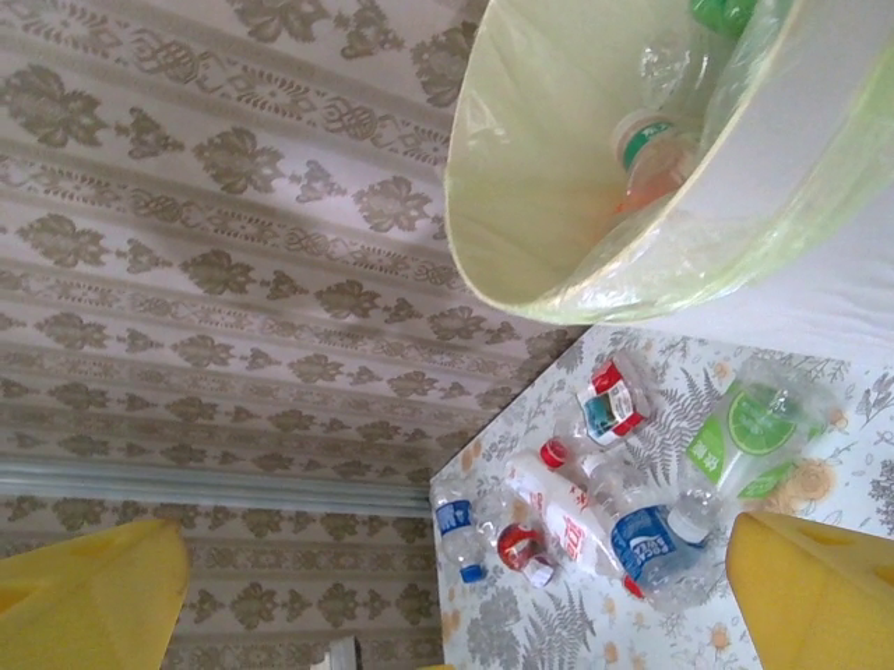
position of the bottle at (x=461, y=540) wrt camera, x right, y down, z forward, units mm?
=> (15, 303, 799)
